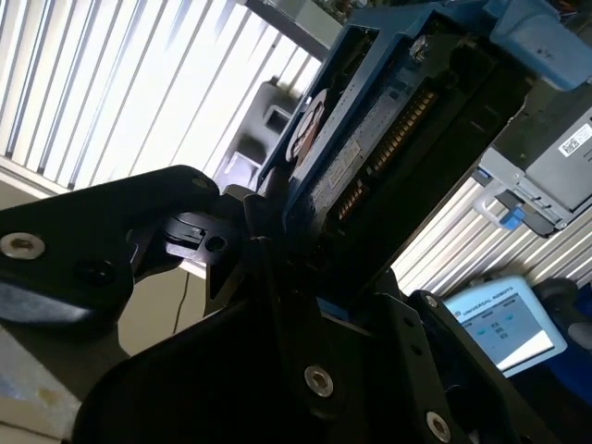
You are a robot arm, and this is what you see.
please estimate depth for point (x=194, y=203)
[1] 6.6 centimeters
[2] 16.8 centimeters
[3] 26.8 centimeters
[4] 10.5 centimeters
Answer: 4
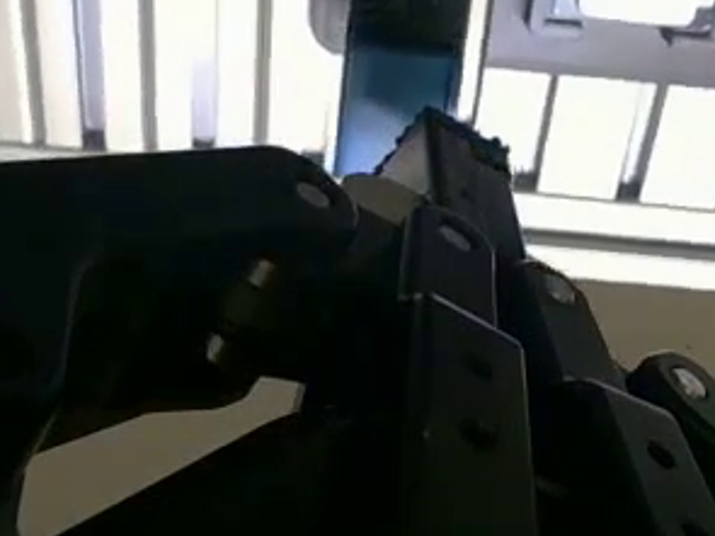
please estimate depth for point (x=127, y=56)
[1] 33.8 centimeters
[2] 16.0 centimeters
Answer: 1
